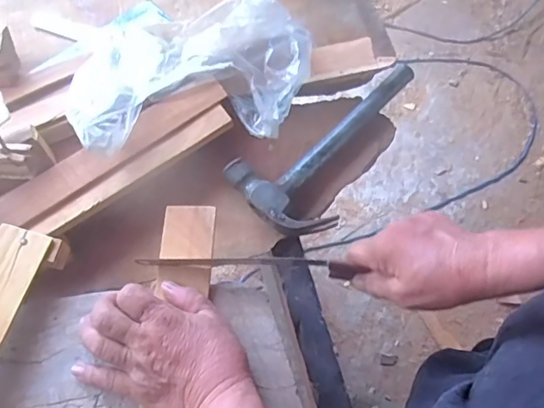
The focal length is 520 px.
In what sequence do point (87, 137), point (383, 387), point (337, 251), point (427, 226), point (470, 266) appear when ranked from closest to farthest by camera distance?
point (470, 266) → point (427, 226) → point (87, 137) → point (383, 387) → point (337, 251)

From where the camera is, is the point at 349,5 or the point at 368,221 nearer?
the point at 349,5

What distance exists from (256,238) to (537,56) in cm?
131.0

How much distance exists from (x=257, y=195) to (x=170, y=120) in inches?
4.69

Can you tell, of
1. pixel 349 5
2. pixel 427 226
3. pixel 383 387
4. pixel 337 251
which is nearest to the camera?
pixel 427 226

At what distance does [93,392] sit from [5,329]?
88 millimetres

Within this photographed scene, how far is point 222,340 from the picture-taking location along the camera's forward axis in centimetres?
39.2

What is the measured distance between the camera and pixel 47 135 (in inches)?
20.74

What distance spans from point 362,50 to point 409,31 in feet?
3.399

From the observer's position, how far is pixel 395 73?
57.6cm

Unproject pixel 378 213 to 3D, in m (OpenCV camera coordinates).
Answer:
(0.261, 0.023, 1.278)

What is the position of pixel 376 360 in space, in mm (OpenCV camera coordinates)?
(229, 345, 1144)

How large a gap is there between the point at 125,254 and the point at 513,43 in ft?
4.563

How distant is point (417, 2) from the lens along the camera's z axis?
5.036ft

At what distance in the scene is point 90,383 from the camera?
412 mm

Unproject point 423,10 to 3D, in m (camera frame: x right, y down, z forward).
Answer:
(0.444, -0.569, 1.526)

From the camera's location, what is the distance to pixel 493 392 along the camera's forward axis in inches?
11.28

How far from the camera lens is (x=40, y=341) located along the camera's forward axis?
433 millimetres

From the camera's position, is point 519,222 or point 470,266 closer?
point 470,266

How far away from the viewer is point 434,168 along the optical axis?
1.329m

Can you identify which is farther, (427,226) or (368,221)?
(368,221)

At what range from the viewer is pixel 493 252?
35.8 cm

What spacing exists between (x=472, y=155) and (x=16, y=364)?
1195 millimetres
